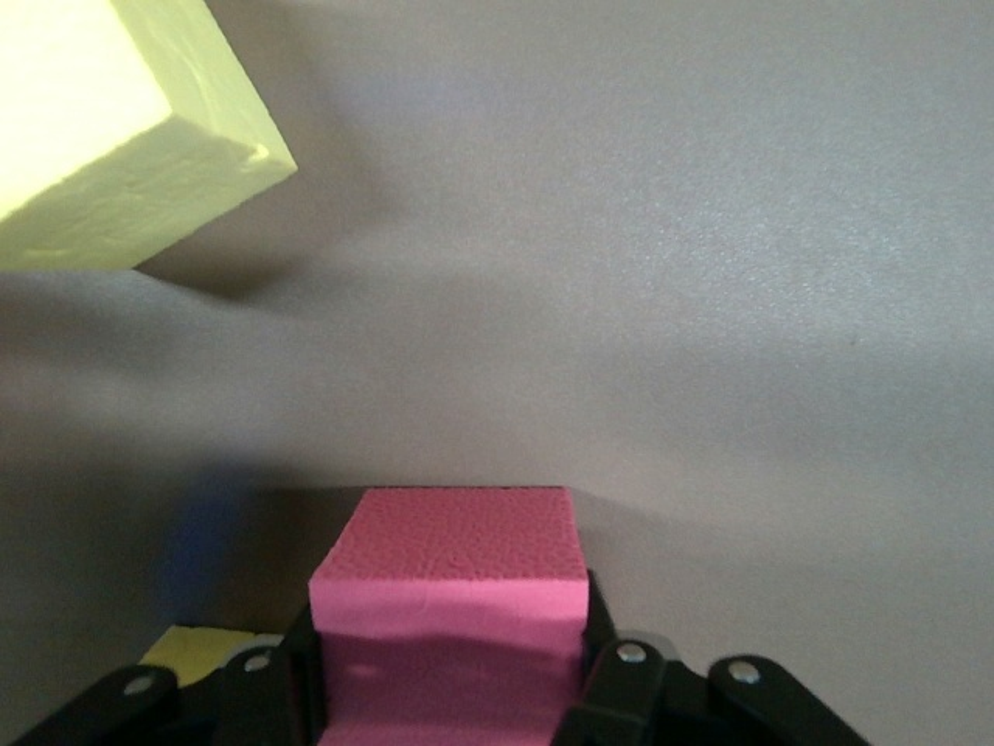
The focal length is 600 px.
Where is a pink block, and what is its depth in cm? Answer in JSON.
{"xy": [451, 589], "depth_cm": 12.0}
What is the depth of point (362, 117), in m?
0.16
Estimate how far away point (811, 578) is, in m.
0.18
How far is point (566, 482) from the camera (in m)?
0.18
